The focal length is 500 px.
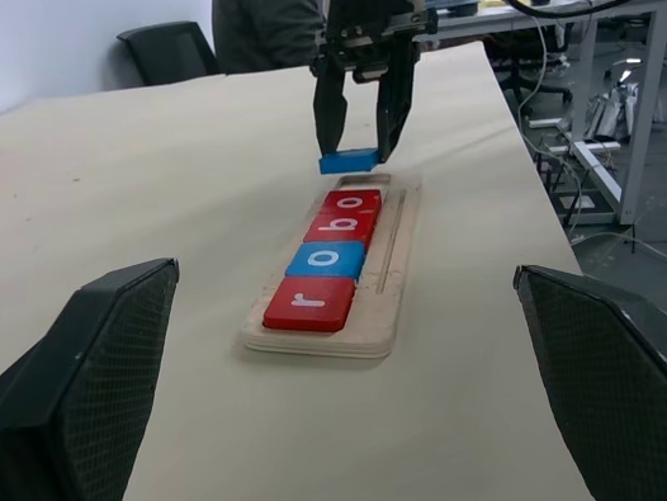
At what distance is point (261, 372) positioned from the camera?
0.187 meters

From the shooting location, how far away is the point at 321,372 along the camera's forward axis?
184mm

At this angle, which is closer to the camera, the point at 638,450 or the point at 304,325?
the point at 638,450

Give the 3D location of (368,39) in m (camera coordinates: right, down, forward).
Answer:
(0.021, -0.130, 0.306)

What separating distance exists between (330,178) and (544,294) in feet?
0.787

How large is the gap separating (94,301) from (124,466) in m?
0.026

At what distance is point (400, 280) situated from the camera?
0.712ft

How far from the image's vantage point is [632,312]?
7.2cm

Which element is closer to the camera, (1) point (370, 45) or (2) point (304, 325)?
(2) point (304, 325)

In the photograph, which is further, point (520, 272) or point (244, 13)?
point (244, 13)

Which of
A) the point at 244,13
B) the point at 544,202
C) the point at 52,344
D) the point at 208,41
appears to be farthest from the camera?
the point at 208,41

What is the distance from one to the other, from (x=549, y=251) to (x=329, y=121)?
167 millimetres

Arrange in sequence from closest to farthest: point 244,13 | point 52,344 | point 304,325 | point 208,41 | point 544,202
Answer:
point 52,344 → point 304,325 → point 544,202 → point 244,13 → point 208,41

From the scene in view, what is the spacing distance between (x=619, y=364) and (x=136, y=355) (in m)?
0.072

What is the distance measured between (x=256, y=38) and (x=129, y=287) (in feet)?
3.126

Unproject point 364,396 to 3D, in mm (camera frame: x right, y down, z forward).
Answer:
(10, 50, 171)

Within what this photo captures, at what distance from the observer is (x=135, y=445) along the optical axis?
0.078 meters

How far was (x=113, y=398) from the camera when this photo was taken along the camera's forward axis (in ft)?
0.223

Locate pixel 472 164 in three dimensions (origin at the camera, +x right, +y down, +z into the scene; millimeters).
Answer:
(89, -55, 324)

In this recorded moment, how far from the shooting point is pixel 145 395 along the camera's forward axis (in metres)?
0.082

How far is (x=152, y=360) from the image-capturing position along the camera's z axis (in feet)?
0.283

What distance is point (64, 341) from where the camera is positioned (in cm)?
6.3

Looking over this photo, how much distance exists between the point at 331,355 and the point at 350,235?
7.9 centimetres
